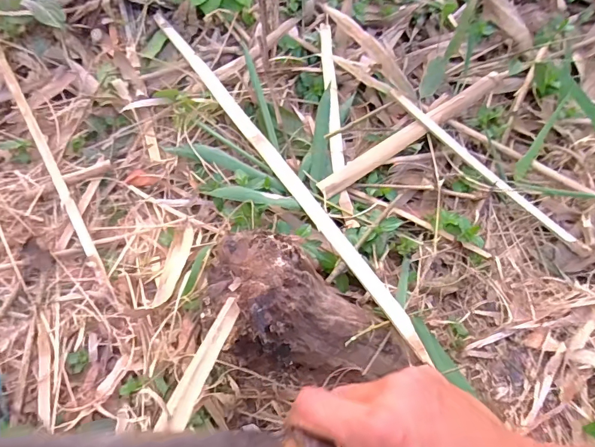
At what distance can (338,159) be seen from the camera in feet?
2.441

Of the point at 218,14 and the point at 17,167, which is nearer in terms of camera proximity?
the point at 17,167

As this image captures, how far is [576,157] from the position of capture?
73.3 centimetres

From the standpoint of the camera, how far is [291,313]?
417 mm

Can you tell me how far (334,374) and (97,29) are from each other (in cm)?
89.5

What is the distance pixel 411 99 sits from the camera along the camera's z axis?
79.4cm

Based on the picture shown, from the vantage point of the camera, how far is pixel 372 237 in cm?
64.9

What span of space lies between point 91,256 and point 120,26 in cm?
59.8

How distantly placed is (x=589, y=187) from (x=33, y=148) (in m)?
1.005

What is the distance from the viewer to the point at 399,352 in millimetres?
580

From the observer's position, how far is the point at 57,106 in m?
0.851

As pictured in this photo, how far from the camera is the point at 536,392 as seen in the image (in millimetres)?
605

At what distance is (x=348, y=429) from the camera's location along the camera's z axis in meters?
0.203

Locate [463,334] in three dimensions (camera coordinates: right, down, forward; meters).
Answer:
(0.251, 0.168, 0.632)

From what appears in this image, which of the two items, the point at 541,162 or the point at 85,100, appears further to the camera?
the point at 85,100

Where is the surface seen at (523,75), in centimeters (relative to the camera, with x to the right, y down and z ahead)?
(45.8, -30.1, 84.8)

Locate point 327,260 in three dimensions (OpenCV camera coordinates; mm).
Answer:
(46, 56, 631)

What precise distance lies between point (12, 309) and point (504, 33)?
3.535ft

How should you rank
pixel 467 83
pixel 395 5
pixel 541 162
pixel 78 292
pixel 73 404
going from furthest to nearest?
pixel 395 5
pixel 467 83
pixel 541 162
pixel 78 292
pixel 73 404

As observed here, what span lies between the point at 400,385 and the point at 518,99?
2.553 feet

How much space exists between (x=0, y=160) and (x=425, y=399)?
0.888 m

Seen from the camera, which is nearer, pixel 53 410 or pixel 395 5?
pixel 53 410

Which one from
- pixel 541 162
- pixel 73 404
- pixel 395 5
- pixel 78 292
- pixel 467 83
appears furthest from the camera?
pixel 395 5
